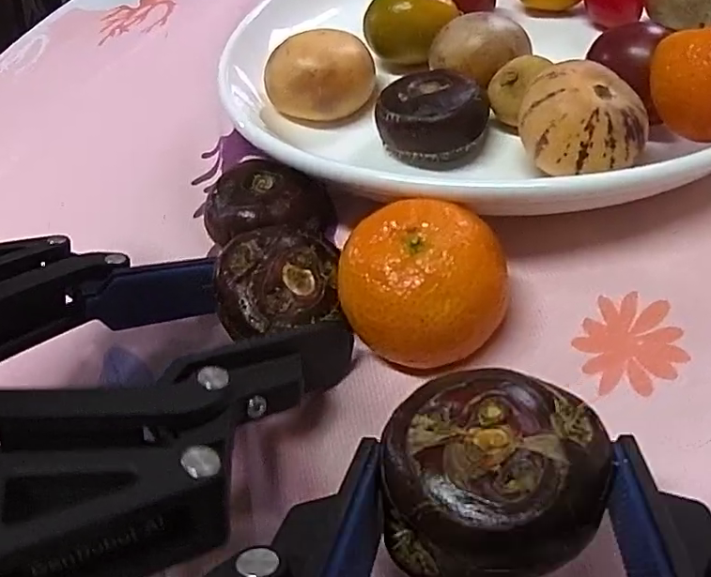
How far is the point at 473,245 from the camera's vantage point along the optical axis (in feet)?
0.472

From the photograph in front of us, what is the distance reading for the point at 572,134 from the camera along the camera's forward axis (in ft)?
0.514

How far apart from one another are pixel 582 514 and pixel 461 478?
0.023m

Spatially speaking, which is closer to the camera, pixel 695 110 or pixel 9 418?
pixel 9 418

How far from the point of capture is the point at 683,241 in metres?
0.164

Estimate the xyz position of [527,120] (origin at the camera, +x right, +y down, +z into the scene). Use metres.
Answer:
(0.051, -0.053, 0.168)

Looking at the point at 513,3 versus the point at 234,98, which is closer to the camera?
the point at 234,98

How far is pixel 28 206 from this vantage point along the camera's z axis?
0.902ft

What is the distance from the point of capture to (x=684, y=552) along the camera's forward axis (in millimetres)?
68

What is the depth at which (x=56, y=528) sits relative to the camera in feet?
0.251

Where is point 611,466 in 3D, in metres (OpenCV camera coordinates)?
(0.047, 0.034, 0.098)

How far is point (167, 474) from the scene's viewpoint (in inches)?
3.64

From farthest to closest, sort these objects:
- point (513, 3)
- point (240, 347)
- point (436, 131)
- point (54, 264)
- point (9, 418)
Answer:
1. point (513, 3)
2. point (436, 131)
3. point (54, 264)
4. point (240, 347)
5. point (9, 418)

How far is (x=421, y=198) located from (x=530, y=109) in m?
0.047

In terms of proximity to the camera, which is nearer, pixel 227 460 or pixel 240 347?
pixel 227 460

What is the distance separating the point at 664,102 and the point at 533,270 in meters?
0.067

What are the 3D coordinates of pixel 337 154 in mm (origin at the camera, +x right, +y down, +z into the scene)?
(-8, -50, 216)

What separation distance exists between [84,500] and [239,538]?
65mm

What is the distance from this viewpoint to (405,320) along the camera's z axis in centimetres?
14.4

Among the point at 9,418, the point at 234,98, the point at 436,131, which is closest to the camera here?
the point at 9,418

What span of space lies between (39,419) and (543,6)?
0.276m

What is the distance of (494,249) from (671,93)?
7.3 centimetres

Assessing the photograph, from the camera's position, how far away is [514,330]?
161 millimetres
